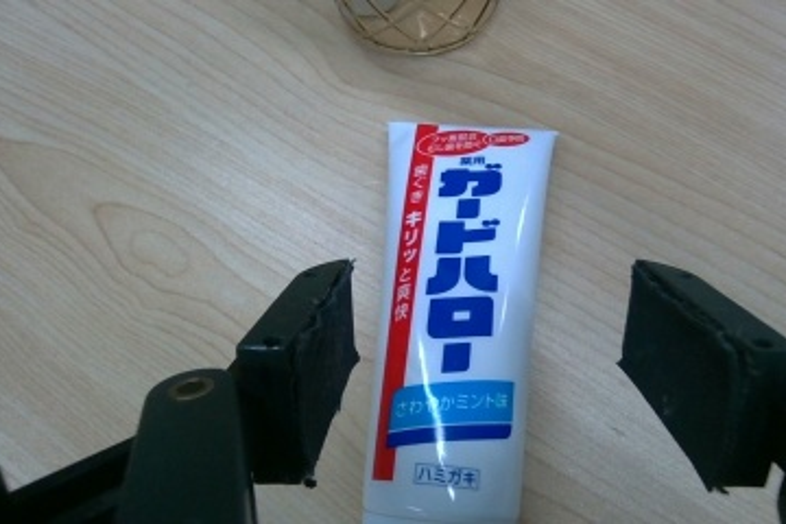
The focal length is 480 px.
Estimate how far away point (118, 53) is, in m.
0.195
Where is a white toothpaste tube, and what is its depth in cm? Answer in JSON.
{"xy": [468, 171], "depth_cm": 15.5}
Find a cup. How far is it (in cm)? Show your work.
Position in the image: (409, 27)
Endpoints: (352, 27), (481, 27)
Size in the image = 481 - 352 = 129 px
Actual size: about 5.3 cm
Depth = focal length * actual size / size in the image = 480 * 5.3 / 129 = 19.7 cm
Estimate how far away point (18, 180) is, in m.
0.175
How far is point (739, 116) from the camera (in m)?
0.187
